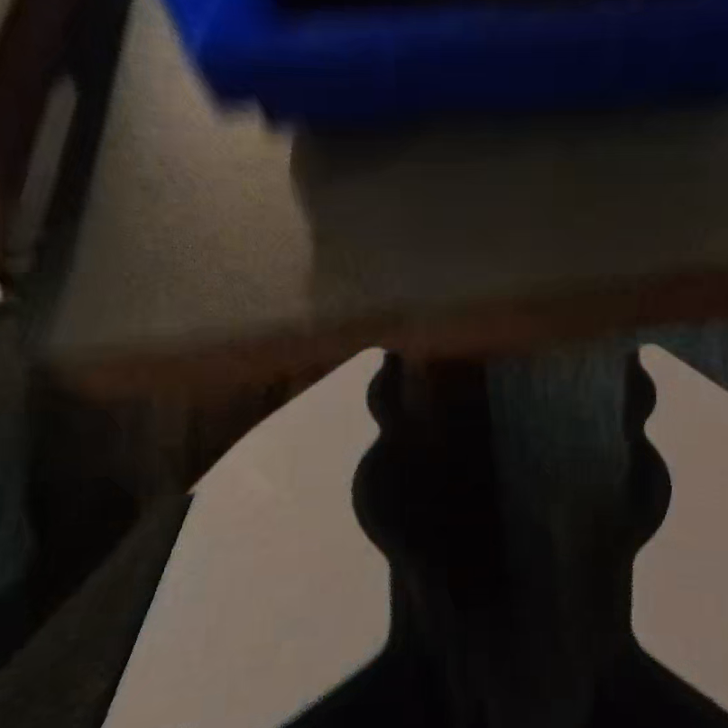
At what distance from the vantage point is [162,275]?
0.938ft

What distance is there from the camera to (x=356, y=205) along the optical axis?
0.283 metres

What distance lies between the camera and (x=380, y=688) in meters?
0.069

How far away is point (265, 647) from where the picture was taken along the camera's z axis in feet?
0.246

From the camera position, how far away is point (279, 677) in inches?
2.82

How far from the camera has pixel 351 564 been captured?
0.083 metres

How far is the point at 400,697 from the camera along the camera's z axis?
71 mm

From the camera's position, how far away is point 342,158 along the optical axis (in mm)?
298
